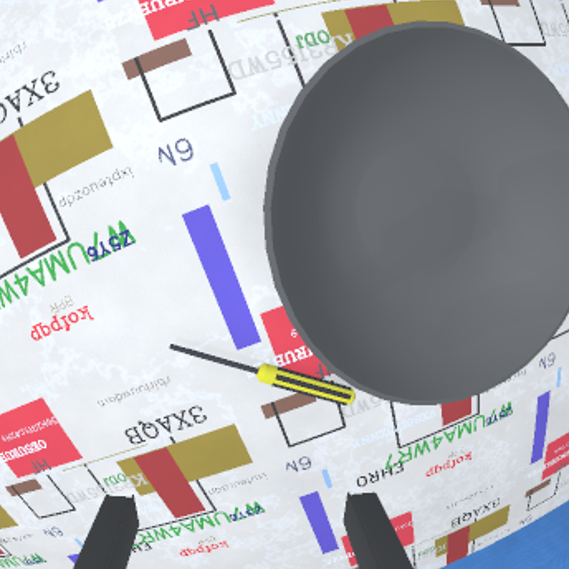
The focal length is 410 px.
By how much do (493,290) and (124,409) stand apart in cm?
24.5

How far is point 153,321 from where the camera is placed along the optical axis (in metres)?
0.221

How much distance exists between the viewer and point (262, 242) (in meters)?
0.219

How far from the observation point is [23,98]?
0.572 feet

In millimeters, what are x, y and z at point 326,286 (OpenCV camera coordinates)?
(22, 1, 210)

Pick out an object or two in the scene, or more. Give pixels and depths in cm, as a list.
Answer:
- bowl (429, 212): 22.6 cm
- screwdriver (285, 379): 23.0 cm

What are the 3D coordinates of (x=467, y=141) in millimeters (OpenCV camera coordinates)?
(107, -87, 215)

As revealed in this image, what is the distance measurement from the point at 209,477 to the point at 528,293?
0.246m

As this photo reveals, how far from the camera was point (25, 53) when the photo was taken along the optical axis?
167 millimetres

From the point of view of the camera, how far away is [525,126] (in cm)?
19.4

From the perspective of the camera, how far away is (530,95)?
177mm

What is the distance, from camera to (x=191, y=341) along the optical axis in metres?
0.228

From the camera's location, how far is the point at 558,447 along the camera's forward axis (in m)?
0.315

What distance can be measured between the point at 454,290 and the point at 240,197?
5.48 inches
